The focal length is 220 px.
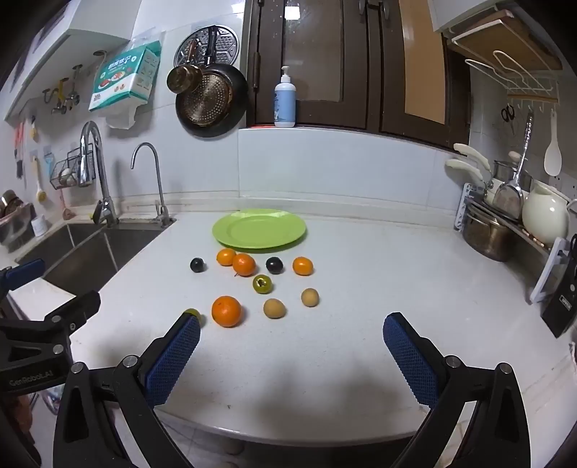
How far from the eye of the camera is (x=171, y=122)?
0.526 metres

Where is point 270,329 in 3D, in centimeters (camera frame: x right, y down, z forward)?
(-2.7, 10.6, 27.1)

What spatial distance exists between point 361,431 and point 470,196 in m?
0.700

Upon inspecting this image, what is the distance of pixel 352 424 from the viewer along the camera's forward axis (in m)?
0.158

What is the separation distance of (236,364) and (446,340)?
0.925ft

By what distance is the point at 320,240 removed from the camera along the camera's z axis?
493 millimetres

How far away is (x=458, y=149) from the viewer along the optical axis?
451 mm

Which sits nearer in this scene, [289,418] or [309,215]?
[289,418]

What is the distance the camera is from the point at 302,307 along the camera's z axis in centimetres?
30.8

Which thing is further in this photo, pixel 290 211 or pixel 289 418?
pixel 290 211

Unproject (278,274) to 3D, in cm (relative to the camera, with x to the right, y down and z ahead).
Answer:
(-2.2, 4.7, 37.8)

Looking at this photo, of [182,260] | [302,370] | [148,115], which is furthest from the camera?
[148,115]

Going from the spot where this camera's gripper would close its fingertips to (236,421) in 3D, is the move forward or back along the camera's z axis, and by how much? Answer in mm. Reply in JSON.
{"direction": "forward", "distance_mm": 30}

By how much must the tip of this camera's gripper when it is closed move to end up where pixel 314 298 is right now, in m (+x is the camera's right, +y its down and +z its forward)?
(0.030, 0.036, 0.174)

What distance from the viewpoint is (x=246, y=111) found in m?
0.565

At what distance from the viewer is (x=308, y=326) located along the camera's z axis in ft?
0.910

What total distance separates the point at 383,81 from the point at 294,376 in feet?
2.436

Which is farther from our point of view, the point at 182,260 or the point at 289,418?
the point at 182,260

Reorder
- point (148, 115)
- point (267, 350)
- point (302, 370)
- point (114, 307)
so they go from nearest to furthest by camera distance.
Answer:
point (302, 370), point (267, 350), point (114, 307), point (148, 115)

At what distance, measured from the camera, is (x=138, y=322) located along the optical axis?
25.5 cm

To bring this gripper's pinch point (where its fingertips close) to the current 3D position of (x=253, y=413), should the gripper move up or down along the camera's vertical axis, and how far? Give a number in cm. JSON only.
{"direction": "down", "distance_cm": 12.6}

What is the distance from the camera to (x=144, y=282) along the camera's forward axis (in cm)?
33.3

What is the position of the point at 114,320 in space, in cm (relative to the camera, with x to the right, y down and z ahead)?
(-27.2, 11.3, 24.6)

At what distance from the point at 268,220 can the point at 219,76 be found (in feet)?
1.372

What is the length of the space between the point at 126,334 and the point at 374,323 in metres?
0.351

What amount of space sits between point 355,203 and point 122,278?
0.609 metres

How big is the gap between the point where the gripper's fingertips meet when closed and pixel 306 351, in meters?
0.144
